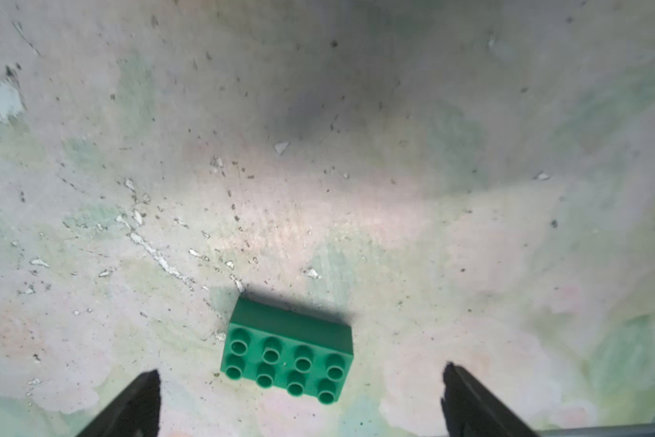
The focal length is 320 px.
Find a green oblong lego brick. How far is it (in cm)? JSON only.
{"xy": [288, 357], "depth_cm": 16.4}
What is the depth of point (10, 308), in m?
0.194
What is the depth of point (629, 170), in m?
0.136
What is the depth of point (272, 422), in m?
0.206
